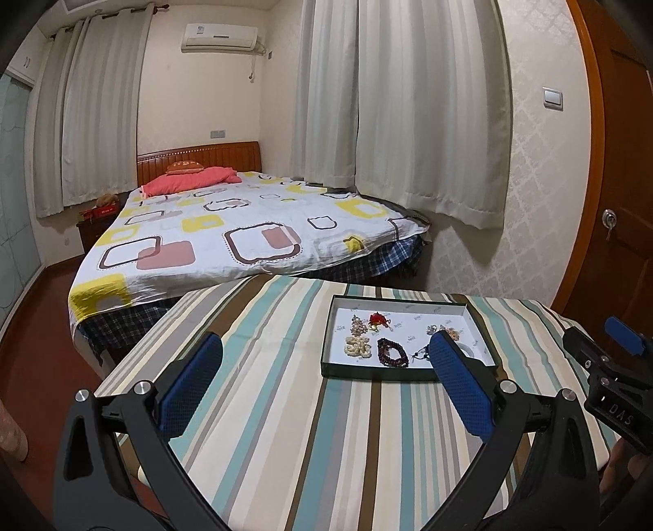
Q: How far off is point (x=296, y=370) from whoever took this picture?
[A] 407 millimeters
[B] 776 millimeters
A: A
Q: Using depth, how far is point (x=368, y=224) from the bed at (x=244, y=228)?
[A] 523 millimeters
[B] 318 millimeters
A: A
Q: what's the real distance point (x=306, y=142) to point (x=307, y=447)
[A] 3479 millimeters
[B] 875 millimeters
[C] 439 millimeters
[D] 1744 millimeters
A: D
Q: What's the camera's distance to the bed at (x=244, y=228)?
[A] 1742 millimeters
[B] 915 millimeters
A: B
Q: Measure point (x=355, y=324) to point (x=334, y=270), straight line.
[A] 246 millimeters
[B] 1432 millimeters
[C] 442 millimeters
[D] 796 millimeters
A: C
